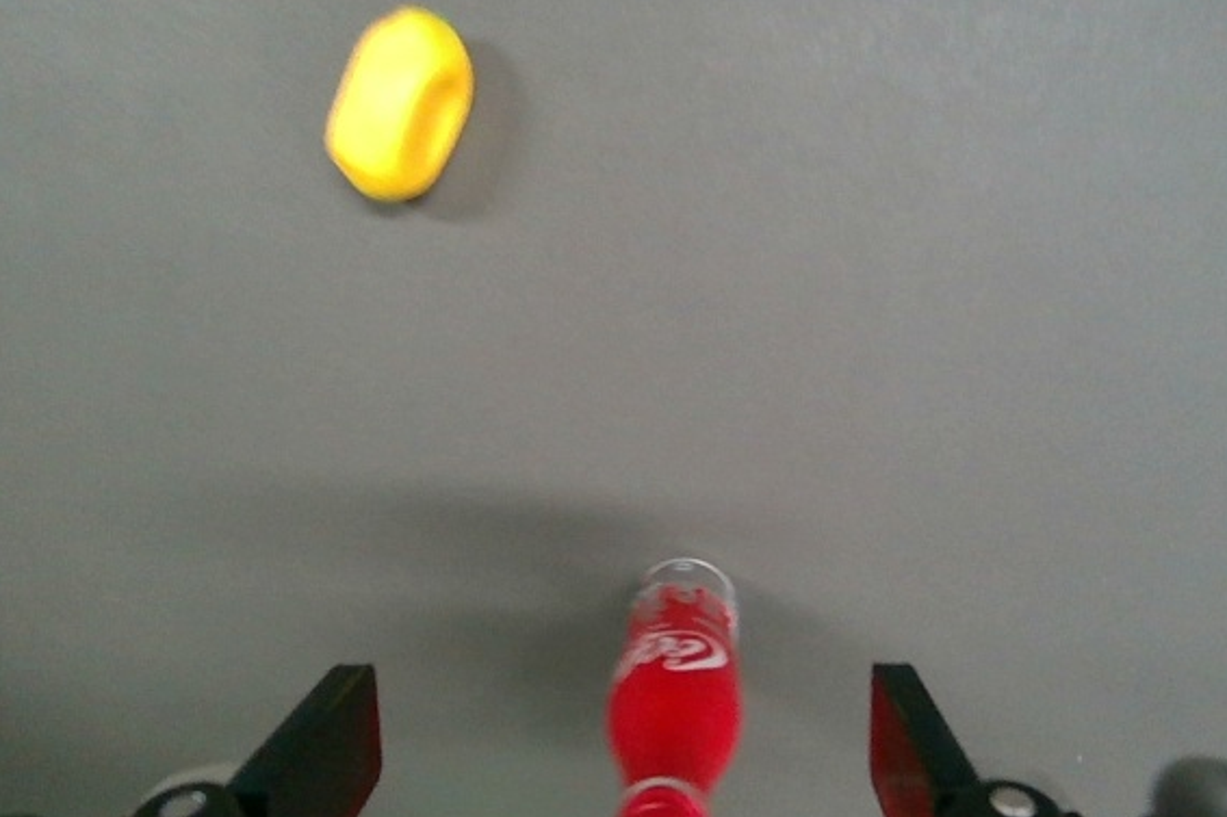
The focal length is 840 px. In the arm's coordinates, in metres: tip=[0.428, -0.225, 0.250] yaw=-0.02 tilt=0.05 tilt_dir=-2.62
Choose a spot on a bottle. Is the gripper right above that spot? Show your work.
Bottle: pixel (673, 757)
Going straight down, the gripper lands at: (670, 420)
Gap right in the image ≈ 0.006 m
Gap up in the image ≈ -0.083 m
Image right, in the arm's axes = (cos(yaw), sin(yaw)) = (cos(-0.02), sin(-0.02)) = (1.000, -0.020)
Image up, in the arm's axes = (-sin(yaw), cos(yaw)) = (0.020, 1.000)
Move = gap right × image right + gap up × image up = 0.006 × (1.000, -0.020) + (-0.083) × (0.020, 1.000) = (0.004, -0.083) m
Target = tip + move = (0.428, -0.225) + (0.004, -0.083) = (0.432, -0.308) m
Length of the move = √(0.004² + (-0.083)²) = 0.083 m
Lined up (within 0.02 m)? 0.083 ≥ 0.02, so no
